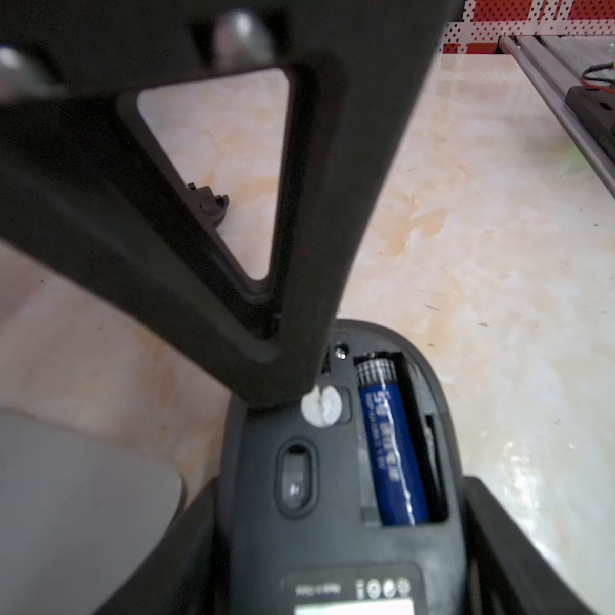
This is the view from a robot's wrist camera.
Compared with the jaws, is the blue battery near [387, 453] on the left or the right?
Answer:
Right, as far as I can tell.
